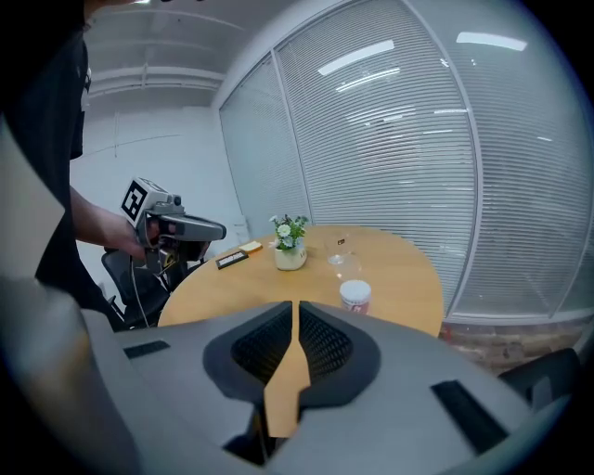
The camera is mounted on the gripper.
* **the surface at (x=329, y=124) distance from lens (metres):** 0.76
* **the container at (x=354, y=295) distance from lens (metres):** 0.22
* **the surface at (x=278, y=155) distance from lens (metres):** 1.11
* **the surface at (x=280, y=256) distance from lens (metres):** 0.47
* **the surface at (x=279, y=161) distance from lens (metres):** 1.13
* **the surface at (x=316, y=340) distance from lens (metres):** 0.08
